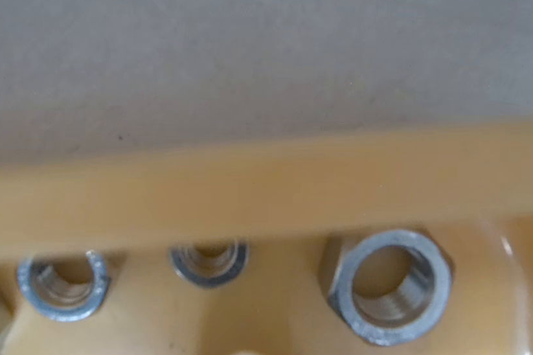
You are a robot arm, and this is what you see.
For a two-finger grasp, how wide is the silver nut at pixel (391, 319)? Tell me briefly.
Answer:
About 2.6 cm across.
